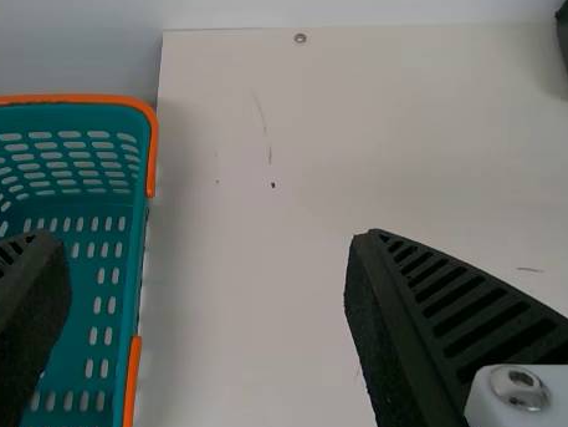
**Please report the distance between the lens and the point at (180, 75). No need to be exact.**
Approx. 22 inches

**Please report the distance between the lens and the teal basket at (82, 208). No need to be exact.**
Approx. 24 inches

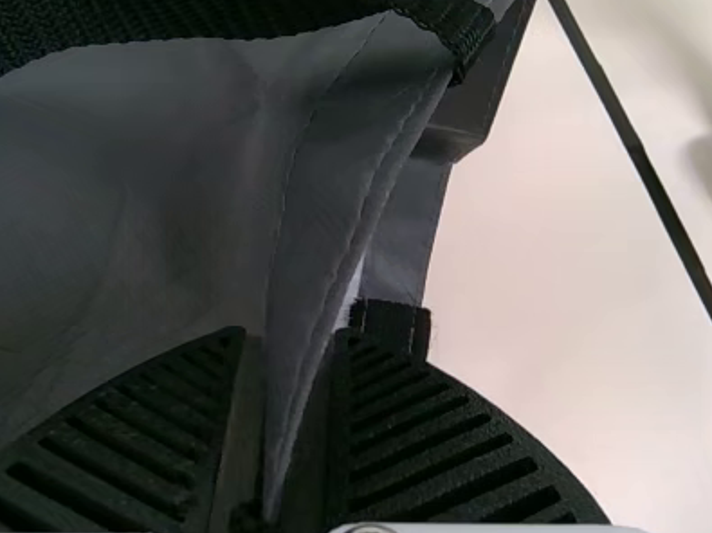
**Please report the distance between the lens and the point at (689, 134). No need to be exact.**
Approx. 22 inches

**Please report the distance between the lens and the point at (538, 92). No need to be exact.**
Approx. 20 inches

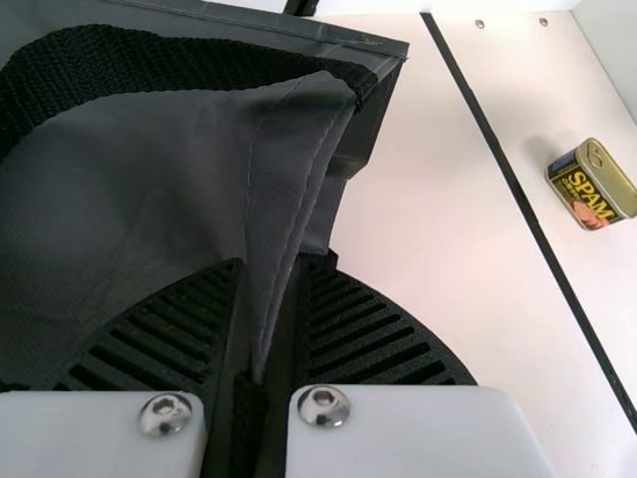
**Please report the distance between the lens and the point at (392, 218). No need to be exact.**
Approx. 17 inches

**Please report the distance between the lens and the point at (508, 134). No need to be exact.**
Approx. 21 inches

